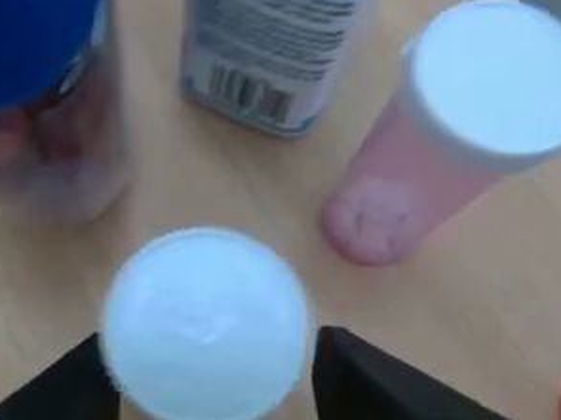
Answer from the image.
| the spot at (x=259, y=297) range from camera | 7.6 centimeters |
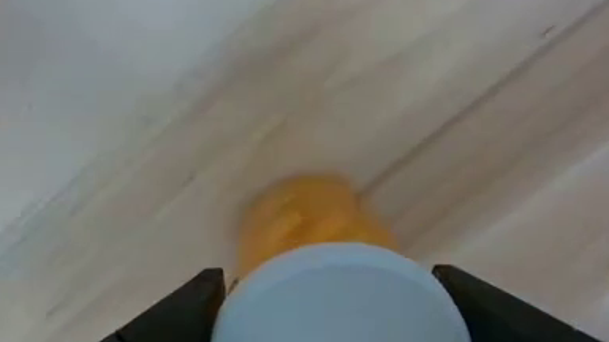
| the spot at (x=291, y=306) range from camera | 7.8 centimeters |
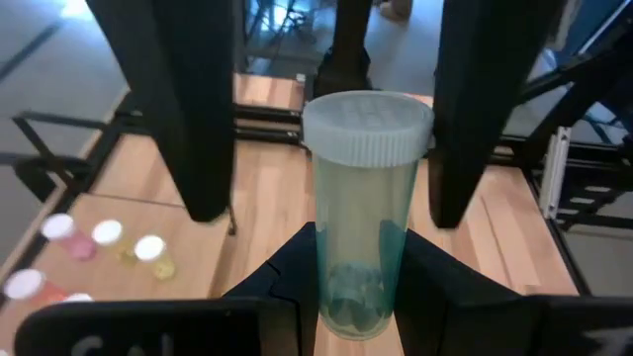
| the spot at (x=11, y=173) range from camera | 141.5 centimeters |
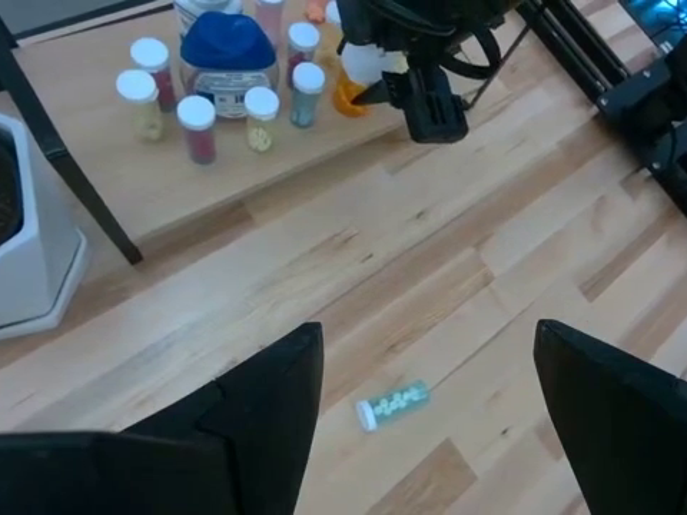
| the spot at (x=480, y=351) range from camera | 45.5 centimeters |
